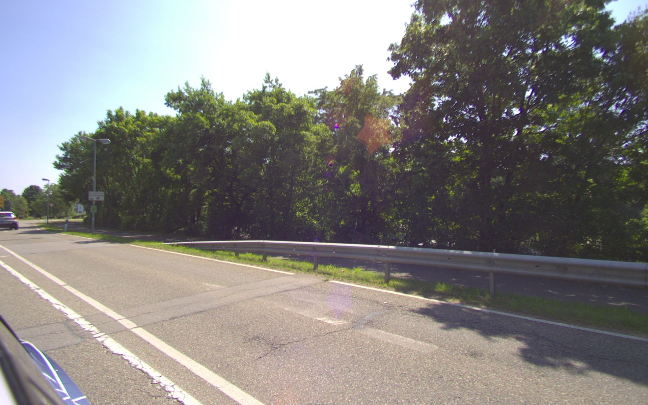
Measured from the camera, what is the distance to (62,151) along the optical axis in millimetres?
36282

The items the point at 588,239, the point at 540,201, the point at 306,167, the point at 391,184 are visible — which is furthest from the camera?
the point at 306,167

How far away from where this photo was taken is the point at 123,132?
93.8ft

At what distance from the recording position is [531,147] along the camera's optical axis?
30.6 ft

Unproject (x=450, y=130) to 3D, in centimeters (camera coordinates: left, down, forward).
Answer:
(-463, -245, 1191)

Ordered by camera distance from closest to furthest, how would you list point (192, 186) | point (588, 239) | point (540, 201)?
point (588, 239) → point (540, 201) → point (192, 186)

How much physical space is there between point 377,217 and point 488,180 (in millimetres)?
5080

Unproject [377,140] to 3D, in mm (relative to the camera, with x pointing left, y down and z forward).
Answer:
(-2388, -2382, 13650)

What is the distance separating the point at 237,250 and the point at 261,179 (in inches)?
299

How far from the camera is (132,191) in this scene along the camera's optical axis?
3508cm

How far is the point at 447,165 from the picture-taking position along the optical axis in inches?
428

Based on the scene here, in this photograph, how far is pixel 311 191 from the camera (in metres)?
15.3

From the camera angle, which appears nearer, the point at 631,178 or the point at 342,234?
the point at 631,178

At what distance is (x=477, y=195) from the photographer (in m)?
10.6

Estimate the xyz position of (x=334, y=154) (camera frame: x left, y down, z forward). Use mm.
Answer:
(-679, -1943, 14442)

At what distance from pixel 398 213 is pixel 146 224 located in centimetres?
2356

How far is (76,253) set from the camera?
11.0 m

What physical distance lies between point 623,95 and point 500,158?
3.09m

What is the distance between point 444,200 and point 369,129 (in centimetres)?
435

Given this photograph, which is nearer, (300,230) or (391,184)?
(391,184)

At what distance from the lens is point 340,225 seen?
1596 cm

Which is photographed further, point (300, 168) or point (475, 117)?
point (300, 168)

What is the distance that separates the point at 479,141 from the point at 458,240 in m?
3.39
